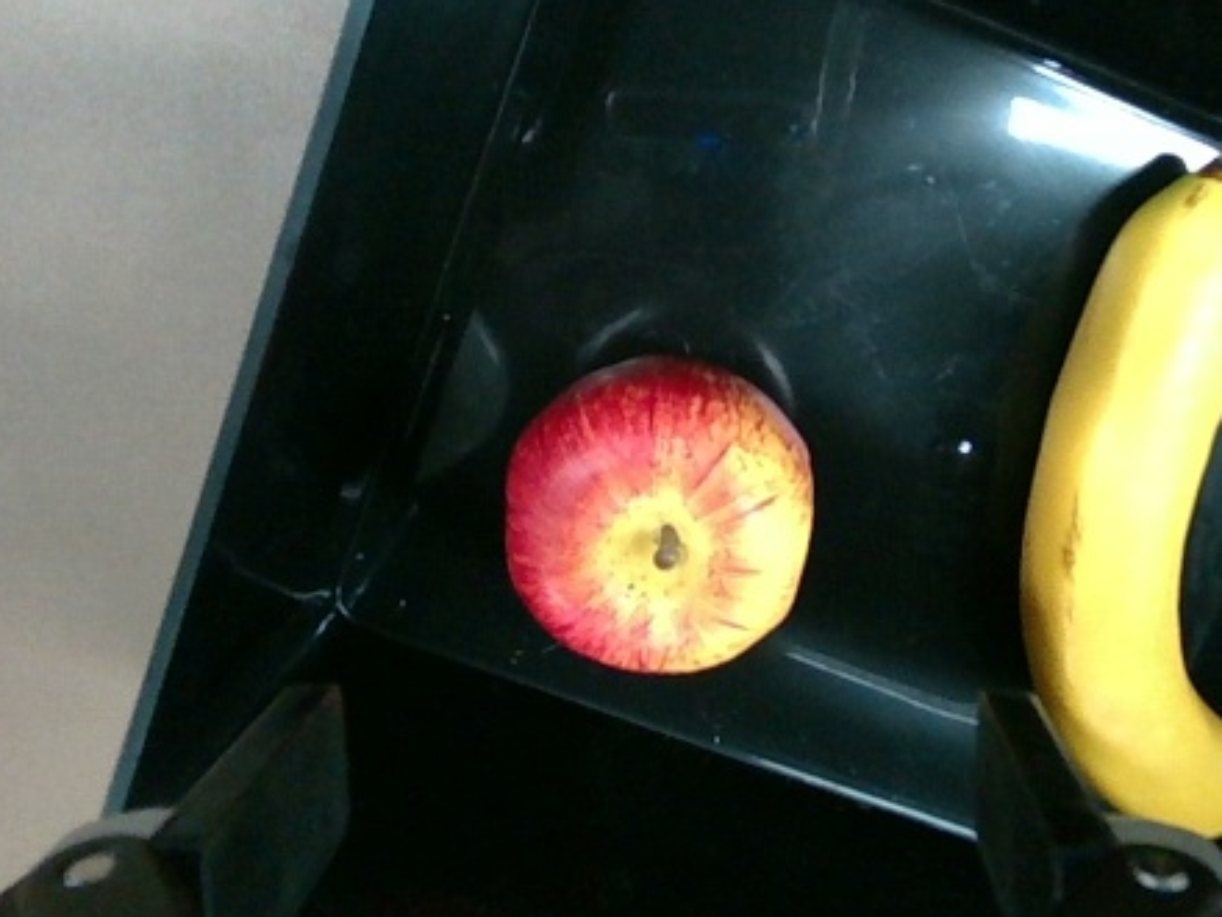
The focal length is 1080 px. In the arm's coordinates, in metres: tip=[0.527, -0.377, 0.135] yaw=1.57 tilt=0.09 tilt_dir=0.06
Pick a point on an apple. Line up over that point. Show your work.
Apple: pixel (659, 482)
Where the gripper would land: (679, 566)
Error right in the image ≈ -0.004 m
Error up in the image ≈ 0.019 m
Image right, in the arm's axes = (cos(yaw), sin(yaw)) = (cos(1.57), sin(1.57)) = (0.001, 1.000)
Image up, in the arm's axes = (-sin(yaw), cos(yaw)) = (-1.000, 0.001)
Move = error right × image right + error up × image up = -0.004 × (0.001, 1.000) + 0.019 × (-1.000, 0.001) = (-0.019, -0.004) m
Target = tip + move = (0.527, -0.377) + (-0.019, -0.004) = (0.508, -0.381) m
Length of the move = √((-0.019)² + (-0.004)²) = 0.019 m
Lined up before moving (within 0.02 m)? 0.019 < 0.02, so yes
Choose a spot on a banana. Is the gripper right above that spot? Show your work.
Banana: pixel (1159, 343)
Where the gripper would land: (679, 566)
Error right in the image ≈ 0.114 m
Error up in the image ≈ 0.043 m
Image right, in the arm's axes = (cos(yaw), sin(yaw)) = (cos(1.57), sin(1.57)) = (0.001, 1.000)
Image up, in the arm's axes = (-sin(yaw), cos(yaw)) = (-1.000, 0.001)
Move = error right × image right + error up × image up = 0.114 × (0.001, 1.000) + 0.043 × (-1.000, 0.001) = (-0.043, 0.114) m
Target = tip + move = (0.527, -0.377) + (-0.043, 0.114) = (0.484, -0.263) m
Length of the move = √((-0.043)² + 0.114²) = 0.122 m
Lined up (within 0.02 m)? 0.122 ≥ 0.02, so no
